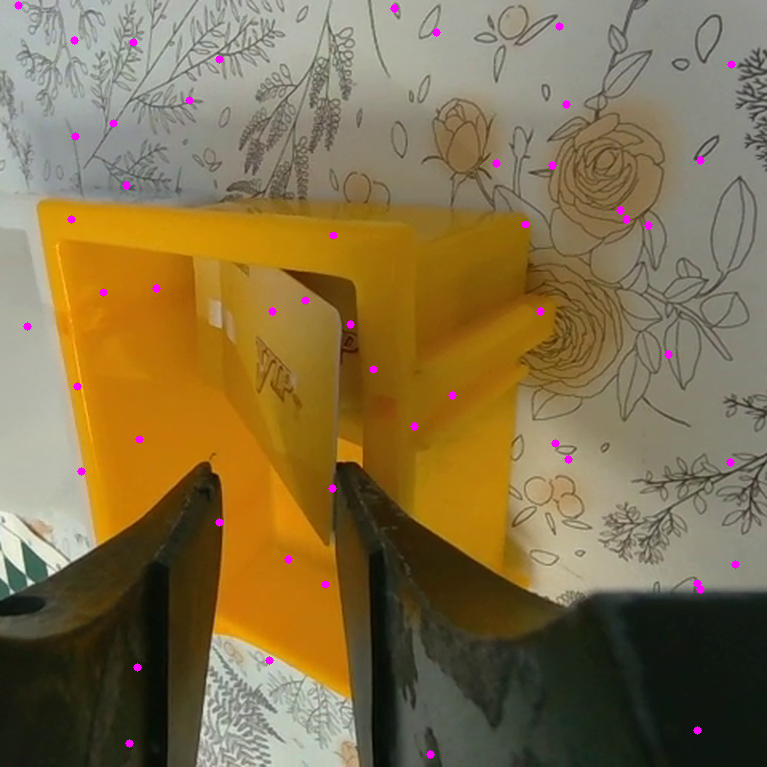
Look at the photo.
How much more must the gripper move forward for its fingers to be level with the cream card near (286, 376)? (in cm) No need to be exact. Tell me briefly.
It's 2 cm.

